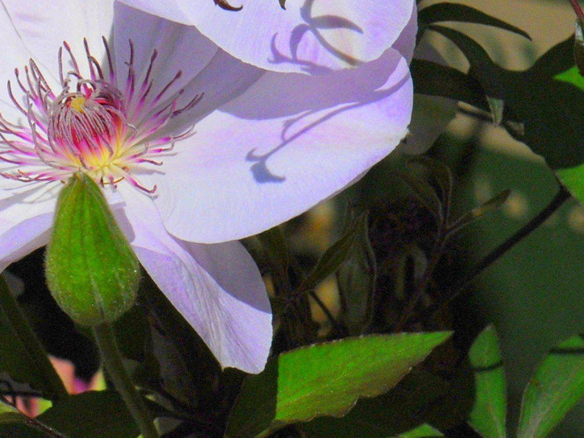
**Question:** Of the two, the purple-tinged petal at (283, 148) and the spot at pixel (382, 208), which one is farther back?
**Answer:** Farther: the spot at pixel (382, 208)

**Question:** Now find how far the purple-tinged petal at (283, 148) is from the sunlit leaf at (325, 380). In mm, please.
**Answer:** I'd say 58 mm.

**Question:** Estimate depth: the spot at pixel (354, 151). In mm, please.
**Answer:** Looks like 339 mm.

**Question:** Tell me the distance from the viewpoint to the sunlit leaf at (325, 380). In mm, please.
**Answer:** Maybe 369 mm.

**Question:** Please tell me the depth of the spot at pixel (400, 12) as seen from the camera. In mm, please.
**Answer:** Roughly 338 mm from the viewpoint.

